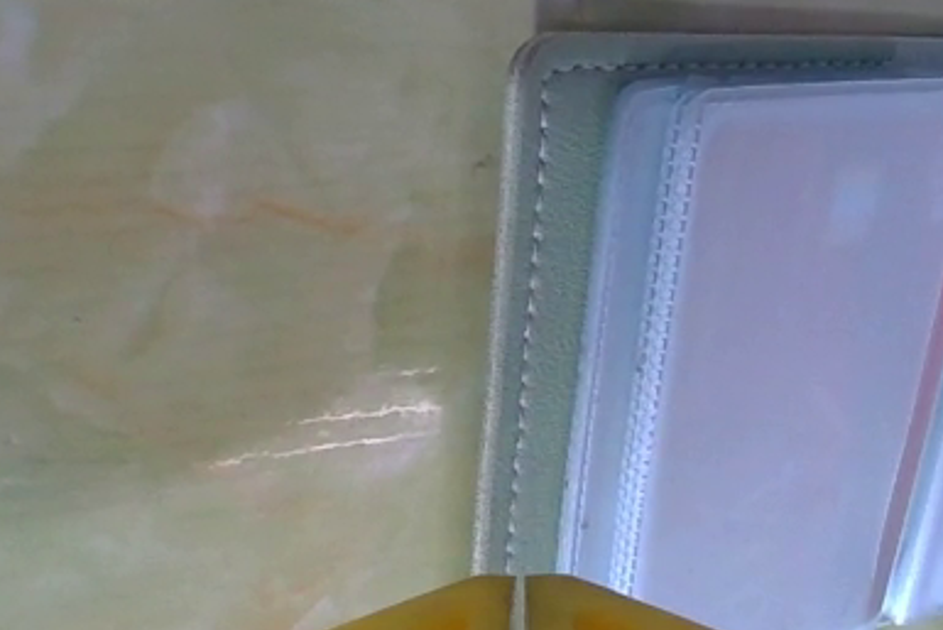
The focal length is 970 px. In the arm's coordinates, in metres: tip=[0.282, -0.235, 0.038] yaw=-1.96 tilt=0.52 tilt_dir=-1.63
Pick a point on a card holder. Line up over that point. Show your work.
Card holder: at (547, 312)
Going straight down, the gripper lands at: (420, 444)
Error right in the image ≈ 0.013 m
Error up in the image ≈ 0.017 m
Image right, in the arm's axes = (cos(yaw), sin(yaw)) = (cos(-1.96), sin(-1.96)) = (-0.379, -0.925)
Image up, in the arm's axes = (-sin(yaw), cos(yaw)) = (0.925, -0.379)
Move = error right × image right + error up × image up = 0.013 × (-0.379, -0.925) + 0.017 × (0.925, -0.379) = (0.011, -0.018) m
New position = tip + move = (0.282, -0.235) + (0.011, -0.018) = (0.293, -0.253) m
Distance to move = √(0.011² + (-0.018)²) = 0.021 m
Lined up already (within 0.02 m)? 0.021 ≥ 0.02, so no
